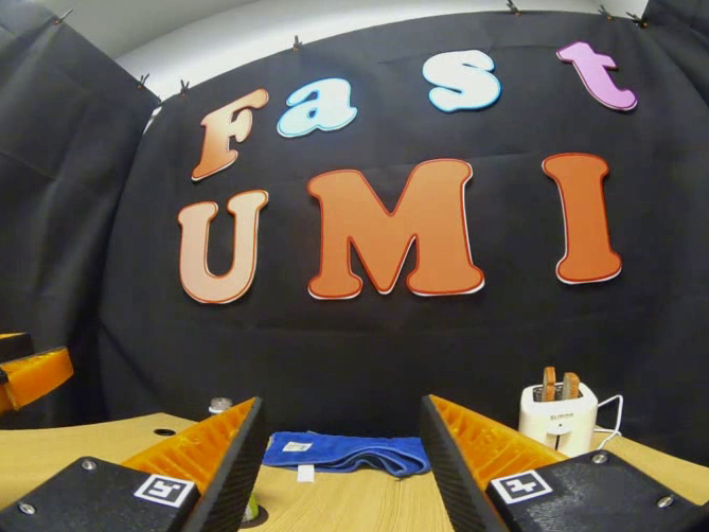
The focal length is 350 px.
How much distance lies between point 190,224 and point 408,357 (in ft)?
2.184

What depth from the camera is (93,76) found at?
81.4 cm

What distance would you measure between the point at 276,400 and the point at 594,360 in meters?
0.666

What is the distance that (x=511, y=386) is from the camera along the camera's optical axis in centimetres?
55.5

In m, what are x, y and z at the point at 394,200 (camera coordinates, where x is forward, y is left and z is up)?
(0.661, -0.082, 0.148)

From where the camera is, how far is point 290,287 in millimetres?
699

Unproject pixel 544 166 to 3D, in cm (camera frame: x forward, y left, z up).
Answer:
(56.3, -37.7, 21.6)

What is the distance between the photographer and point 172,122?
39.59 inches

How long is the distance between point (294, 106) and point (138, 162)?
67.8 cm

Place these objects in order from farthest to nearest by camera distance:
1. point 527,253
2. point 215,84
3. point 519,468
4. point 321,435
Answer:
point 215,84 → point 321,435 → point 527,253 → point 519,468

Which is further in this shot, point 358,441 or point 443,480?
point 358,441

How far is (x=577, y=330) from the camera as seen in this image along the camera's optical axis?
519mm

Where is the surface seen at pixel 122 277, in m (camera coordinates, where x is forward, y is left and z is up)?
(0.879, 0.727, -0.048)

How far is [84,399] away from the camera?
2.326 ft

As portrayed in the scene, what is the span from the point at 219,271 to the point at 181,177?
1.334ft

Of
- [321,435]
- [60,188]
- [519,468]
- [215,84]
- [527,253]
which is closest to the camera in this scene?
[519,468]

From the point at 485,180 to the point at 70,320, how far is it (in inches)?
45.93

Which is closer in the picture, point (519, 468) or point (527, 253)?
point (519, 468)

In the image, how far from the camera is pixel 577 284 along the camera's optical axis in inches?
20.63

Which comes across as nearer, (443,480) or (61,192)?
(443,480)

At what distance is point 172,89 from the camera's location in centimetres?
113.7

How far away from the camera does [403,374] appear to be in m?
0.615

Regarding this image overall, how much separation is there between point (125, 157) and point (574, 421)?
4.940 feet
